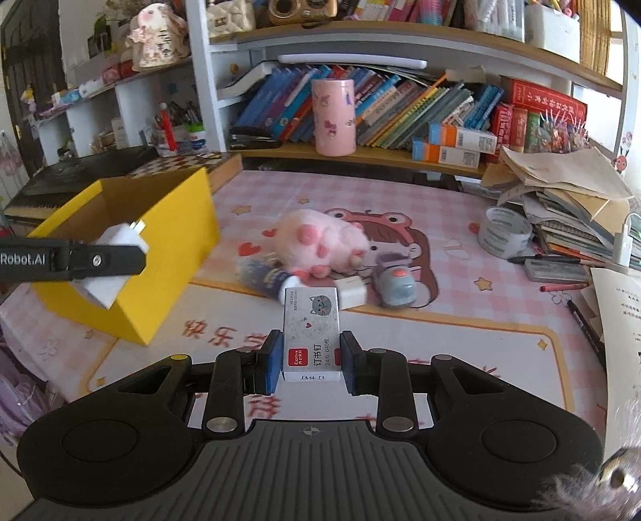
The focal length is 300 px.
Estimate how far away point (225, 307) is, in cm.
32.6
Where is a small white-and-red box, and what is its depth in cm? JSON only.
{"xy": [310, 330], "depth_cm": 13.5}
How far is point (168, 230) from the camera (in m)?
0.311
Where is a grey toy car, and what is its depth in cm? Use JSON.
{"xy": [395, 284], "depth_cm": 29.1}
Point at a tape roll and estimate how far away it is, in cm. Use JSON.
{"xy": [504, 234], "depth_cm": 34.4}
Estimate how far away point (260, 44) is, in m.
0.572
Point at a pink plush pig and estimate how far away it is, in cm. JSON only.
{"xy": [315, 243], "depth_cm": 31.0}
